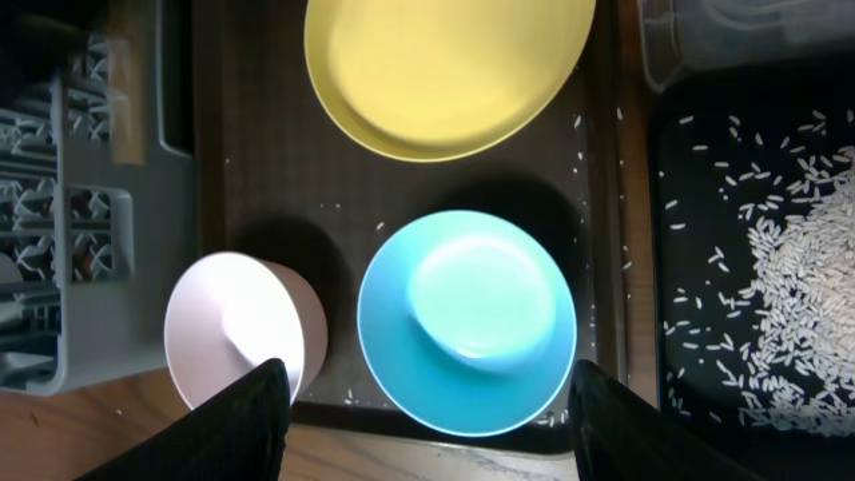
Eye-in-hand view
Can you tell me the distance from the gripper's fingers to the black tray located at (307, 199)? No need to be exact. -> 25 centimeters.
